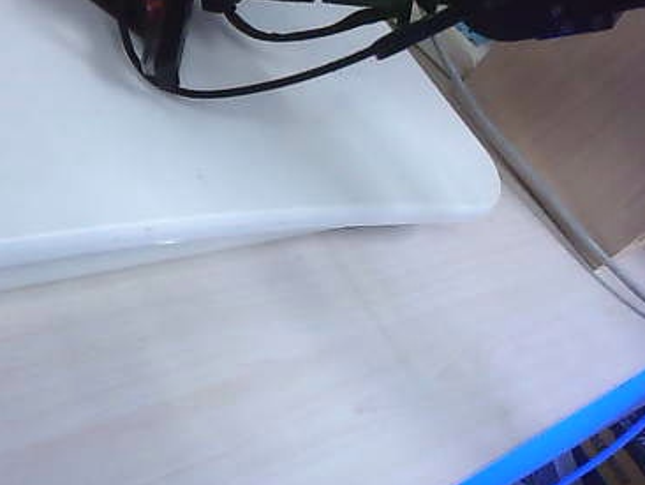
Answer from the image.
**Does the point at x=224, y=119 lie farther from the camera than the point at x=497, y=141?
A. No
B. Yes**
A.

**Depth reading at the point at x=145, y=115?
A. 6.1 centimetres
B. 11.3 centimetres
C. 38.3 centimetres
D. 20.8 centimetres**
C.

**Quick one: depth of the point at x=81, y=431?
A. 62.6 centimetres
B. 32.7 centimetres**
B.

**If I'm looking through this camera, how far away is the point at x=379, y=291?
A. 49.8 centimetres
B. 107.1 centimetres**
A.

